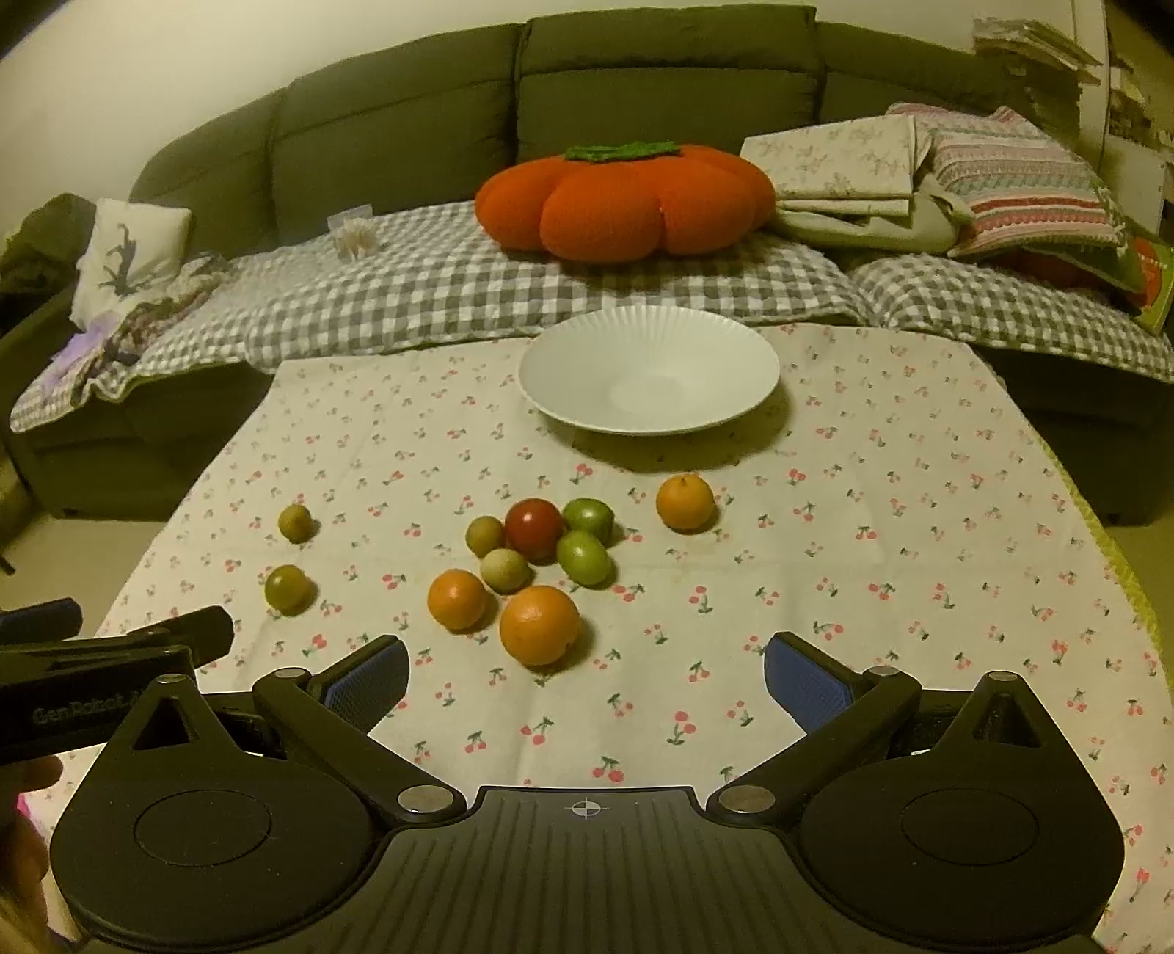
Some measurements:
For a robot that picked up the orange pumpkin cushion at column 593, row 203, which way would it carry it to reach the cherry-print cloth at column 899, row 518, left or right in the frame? right
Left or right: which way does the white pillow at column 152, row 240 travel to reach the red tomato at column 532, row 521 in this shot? right
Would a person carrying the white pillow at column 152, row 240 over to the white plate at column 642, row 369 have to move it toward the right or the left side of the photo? right
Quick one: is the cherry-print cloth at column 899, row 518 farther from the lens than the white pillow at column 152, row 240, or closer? closer
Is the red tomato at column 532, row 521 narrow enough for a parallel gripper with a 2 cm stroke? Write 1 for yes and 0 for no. 0
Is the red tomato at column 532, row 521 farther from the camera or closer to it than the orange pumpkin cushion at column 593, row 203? closer
